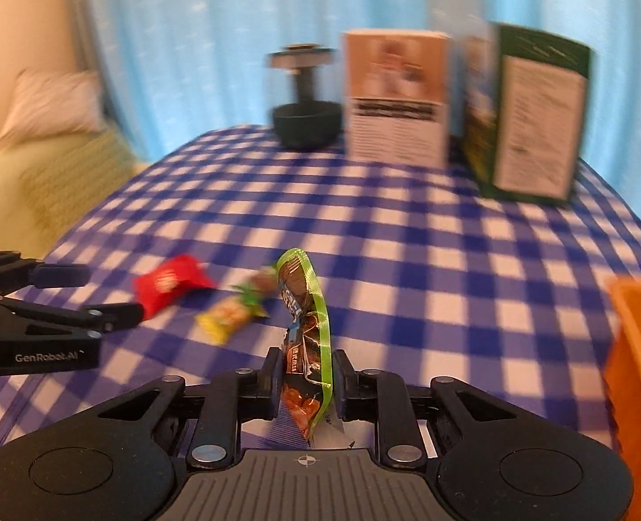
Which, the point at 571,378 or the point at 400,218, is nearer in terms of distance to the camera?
the point at 571,378

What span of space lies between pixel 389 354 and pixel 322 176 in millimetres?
272

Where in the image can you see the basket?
[638, 370]

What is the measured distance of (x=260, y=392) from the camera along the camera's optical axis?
0.089 meters

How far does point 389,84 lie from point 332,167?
0.450 feet

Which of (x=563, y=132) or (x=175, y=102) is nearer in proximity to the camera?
(x=563, y=132)

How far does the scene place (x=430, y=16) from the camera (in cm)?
46.0

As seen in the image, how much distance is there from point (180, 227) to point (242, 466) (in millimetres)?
337

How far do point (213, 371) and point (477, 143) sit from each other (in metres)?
0.371

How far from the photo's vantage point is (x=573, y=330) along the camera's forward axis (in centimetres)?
20.0

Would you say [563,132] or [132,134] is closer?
[563,132]

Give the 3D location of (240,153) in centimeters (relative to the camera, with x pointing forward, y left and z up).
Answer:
(51.9, 12.9, 17.5)

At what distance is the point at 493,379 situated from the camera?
7.19 inches

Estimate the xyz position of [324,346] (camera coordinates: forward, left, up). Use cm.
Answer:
(13.5, -0.2, -3.5)

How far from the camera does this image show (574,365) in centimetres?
17.8

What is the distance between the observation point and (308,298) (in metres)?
0.147

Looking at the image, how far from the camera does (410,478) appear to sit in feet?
0.159

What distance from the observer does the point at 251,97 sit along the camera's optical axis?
856mm

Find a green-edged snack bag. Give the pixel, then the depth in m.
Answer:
[305, 325], 0.144 m
